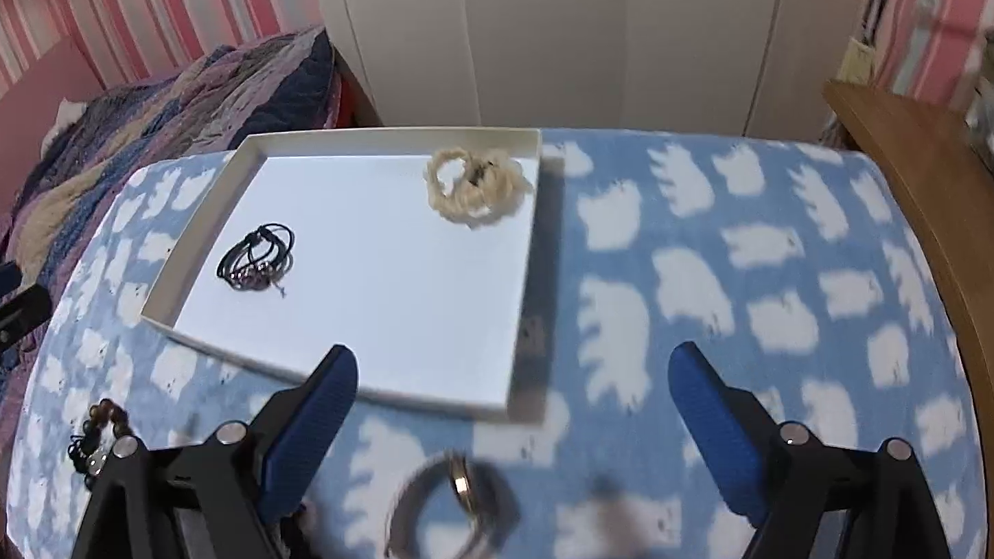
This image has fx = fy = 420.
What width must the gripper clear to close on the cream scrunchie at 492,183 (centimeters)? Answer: 9.5 centimeters
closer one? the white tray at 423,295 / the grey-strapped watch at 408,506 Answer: The grey-strapped watch
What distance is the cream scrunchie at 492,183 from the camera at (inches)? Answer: 14.1 inches
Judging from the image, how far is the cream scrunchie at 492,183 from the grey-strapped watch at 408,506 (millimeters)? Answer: 258 millimeters
